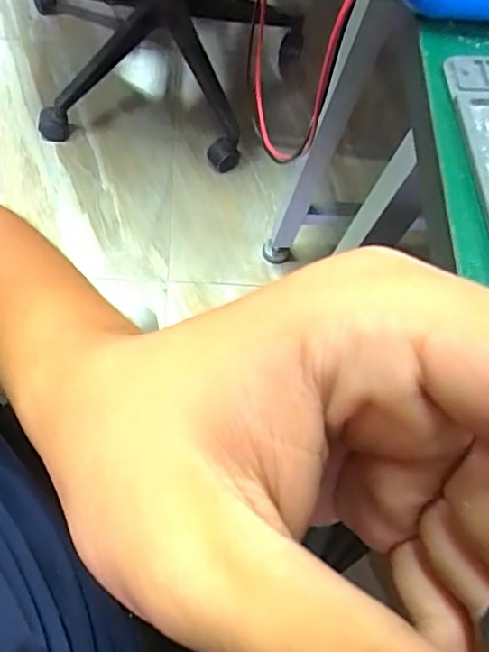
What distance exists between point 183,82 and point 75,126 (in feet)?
1.012

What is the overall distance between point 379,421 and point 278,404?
0.015 m

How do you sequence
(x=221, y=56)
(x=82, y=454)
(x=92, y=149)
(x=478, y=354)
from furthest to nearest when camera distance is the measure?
1. (x=221, y=56)
2. (x=92, y=149)
3. (x=82, y=454)
4. (x=478, y=354)

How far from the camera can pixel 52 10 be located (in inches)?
54.03

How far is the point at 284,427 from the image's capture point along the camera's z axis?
90 millimetres

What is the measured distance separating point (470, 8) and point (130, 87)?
3.824 ft

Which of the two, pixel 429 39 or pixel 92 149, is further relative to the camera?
pixel 92 149

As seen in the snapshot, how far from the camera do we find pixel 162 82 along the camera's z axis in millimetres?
1357

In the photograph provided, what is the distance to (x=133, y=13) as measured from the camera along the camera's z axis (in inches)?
46.77

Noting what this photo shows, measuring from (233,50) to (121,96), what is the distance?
27.3cm

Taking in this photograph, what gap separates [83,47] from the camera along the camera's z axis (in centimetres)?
124.4

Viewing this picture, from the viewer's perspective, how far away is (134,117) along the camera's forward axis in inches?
50.54

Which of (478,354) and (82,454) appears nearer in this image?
(478,354)

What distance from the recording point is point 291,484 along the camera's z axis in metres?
0.092

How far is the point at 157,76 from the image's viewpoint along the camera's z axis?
1344 mm

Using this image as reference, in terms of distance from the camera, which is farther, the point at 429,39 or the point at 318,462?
the point at 429,39

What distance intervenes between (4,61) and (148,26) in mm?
377

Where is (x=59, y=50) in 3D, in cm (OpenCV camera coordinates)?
(-43.0, -62.5, 127.8)

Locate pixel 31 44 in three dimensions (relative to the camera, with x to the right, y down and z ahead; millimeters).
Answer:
(-500, -645, 1285)

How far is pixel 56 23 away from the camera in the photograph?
1.357 metres

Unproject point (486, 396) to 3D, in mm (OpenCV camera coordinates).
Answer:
(31, 10, 78)

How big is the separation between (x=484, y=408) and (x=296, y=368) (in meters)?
0.026

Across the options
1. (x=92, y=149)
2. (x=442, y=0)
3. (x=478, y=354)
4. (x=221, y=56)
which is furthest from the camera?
(x=221, y=56)
